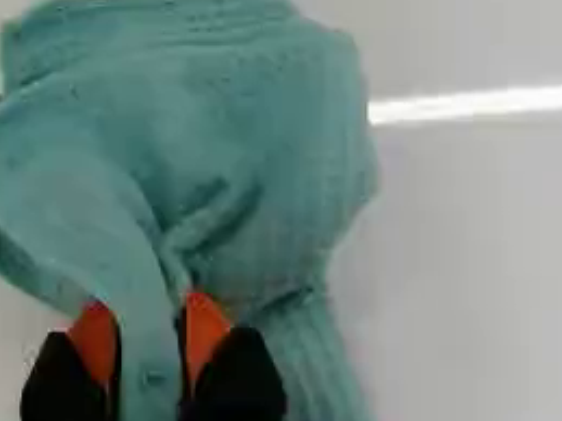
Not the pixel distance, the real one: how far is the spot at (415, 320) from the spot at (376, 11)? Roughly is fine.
roughly 0.14 m
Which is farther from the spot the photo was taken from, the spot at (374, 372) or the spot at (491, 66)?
the spot at (491, 66)
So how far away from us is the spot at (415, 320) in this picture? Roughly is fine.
roughly 0.23 m
